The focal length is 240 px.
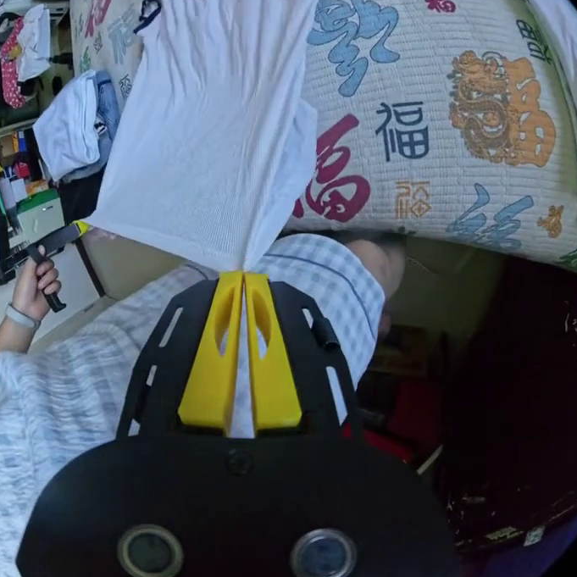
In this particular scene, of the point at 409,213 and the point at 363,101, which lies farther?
the point at 409,213

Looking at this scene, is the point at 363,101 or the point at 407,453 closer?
the point at 363,101

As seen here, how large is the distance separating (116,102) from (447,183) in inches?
28.76

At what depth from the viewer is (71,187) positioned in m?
0.44

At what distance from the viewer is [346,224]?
1.274 ft

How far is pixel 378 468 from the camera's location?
0.155 ft

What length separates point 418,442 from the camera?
51.8 centimetres

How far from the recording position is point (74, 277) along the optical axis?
6.195ft

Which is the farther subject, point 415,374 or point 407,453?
point 415,374

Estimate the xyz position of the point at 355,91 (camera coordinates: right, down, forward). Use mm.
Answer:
(102, -258, 250)

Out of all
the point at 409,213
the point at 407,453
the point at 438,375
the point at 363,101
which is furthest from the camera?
the point at 438,375

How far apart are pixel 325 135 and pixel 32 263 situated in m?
0.54

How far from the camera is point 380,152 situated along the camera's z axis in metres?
0.29

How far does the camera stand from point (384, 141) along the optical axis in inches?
10.81

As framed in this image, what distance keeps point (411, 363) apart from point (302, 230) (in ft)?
1.95

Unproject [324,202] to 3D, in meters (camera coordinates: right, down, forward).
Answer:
(0.061, -0.135, 0.366)

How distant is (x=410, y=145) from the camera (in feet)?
0.86

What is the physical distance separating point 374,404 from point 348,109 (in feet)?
2.26

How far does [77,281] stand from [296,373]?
293.1cm

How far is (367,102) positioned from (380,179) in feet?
0.35

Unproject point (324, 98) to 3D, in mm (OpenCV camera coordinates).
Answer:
(62, -261, 271)

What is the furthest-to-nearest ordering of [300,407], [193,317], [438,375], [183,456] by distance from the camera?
[438,375] → [193,317] → [300,407] → [183,456]

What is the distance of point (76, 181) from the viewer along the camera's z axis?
0.43m
